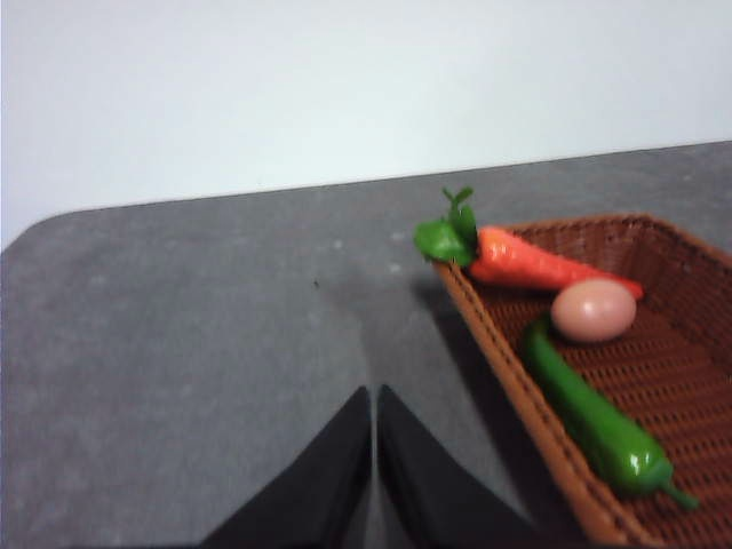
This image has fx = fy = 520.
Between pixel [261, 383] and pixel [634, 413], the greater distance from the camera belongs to pixel [261, 383].
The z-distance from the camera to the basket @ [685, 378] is 336 mm.
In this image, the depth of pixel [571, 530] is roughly 259 mm.
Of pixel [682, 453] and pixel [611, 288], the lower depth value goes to pixel [682, 453].
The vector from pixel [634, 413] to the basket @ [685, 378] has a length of 54 mm.
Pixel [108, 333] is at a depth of 441 mm.
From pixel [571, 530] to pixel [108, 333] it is 378 mm.
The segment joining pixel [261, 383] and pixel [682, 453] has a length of 264 mm.
